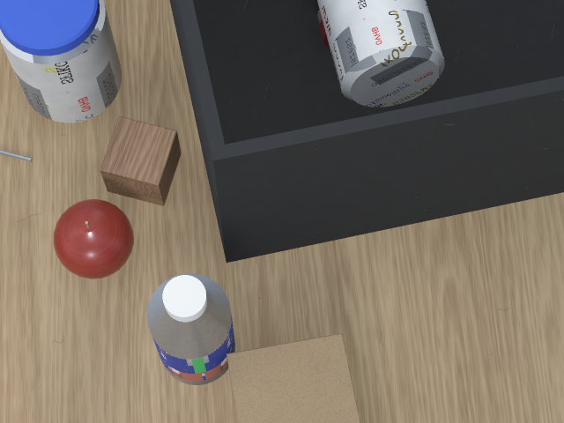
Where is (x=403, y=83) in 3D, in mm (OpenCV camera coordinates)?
(92, -97, 953)

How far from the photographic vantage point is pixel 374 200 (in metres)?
0.96

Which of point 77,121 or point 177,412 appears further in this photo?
point 77,121

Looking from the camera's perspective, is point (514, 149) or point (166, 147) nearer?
point (514, 149)

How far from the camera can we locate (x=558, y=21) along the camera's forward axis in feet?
3.61

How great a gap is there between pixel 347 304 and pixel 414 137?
20.4cm

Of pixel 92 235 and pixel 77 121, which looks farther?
pixel 77 121

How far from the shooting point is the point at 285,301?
1017 mm

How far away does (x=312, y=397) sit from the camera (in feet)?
3.07

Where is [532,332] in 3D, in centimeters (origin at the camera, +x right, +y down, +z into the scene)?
(20.1, 9.7, 100.9)

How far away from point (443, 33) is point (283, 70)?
14.4 cm

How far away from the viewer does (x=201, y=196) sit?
3.437ft

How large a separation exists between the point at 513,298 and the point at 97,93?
37.7cm

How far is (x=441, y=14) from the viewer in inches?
43.42

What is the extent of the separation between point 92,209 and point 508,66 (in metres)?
0.38

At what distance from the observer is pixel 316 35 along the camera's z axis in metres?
1.09

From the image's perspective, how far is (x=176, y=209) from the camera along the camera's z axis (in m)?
1.04

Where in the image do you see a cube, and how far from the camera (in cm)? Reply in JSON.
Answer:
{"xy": [141, 160], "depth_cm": 100.5}
